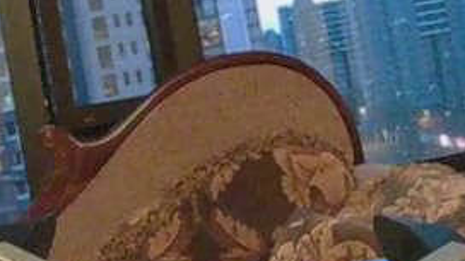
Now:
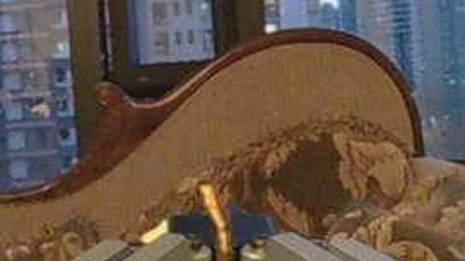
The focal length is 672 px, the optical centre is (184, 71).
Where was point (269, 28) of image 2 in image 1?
[207, 57]
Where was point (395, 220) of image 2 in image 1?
[336, 223]
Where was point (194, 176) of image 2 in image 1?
[144, 207]
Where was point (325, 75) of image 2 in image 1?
[261, 95]
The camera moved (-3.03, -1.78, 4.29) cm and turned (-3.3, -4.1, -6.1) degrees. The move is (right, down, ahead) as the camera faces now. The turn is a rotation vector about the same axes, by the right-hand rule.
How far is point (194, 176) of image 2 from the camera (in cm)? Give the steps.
Match in image 1: (144, 207)
Lens distortion: small
With the camera's turn undone = (144, 207) rotated by (3.3, 4.1, 6.1) degrees = (180, 165)
Shift in x = 180 − 194 = -14 px
Pixels from centre = 180 − 184 = -4 px
Depth = (focal length × move right − pixels from centre × move ahead) ÷ shift = (672 × (-3.03) − (-4) × 4.29) ÷ (-14) = (-2036.16 − (-17.16)) ÷ (-14) = -2019 ÷ (-14) = 144.2 cm
